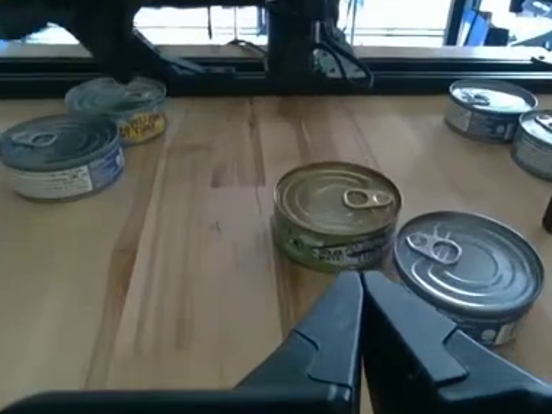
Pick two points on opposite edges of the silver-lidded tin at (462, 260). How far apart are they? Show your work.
Physical size ≈ 8.5 cm
Endpoints: (411, 219), (526, 311)
Size in pixels = √((526 - 411)² + (311 - 219)²) = 147 px
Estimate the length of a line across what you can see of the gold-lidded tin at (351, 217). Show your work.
Physical size ≈ 7.9 cm
Endpoints: (273, 217), (396, 217)
Size in pixels = 396 - 273 = 123 px
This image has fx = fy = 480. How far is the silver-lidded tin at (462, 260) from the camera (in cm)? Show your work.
Depth = focal length · physical size / size in pixels = 480 · 8.5 / 147 = 27.8 cm
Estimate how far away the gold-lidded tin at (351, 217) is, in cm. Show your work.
Depth = focal length · physical size / size in pixels = 480 · 7.9 / 123 = 30.8 cm
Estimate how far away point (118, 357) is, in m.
0.24
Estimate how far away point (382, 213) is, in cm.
30.5
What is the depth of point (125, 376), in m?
0.23
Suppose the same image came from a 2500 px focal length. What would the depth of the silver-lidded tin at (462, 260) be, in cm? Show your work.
Depth = focal length · physical size / size in pixels = 2500 · 8.5 / 147 = 144.6 cm
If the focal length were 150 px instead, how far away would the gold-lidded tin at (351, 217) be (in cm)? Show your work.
Depth = focal length · physical size / size in pixels = 150 · 7.9 / 123 = 9.6 cm
